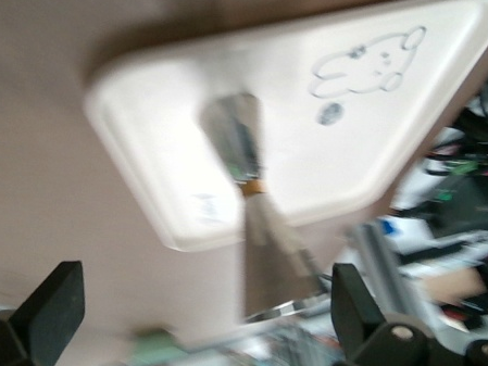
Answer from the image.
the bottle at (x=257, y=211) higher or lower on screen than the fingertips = higher
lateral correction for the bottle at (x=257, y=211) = right
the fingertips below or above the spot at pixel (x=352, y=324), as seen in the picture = above
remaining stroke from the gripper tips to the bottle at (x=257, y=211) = 0.039 metres
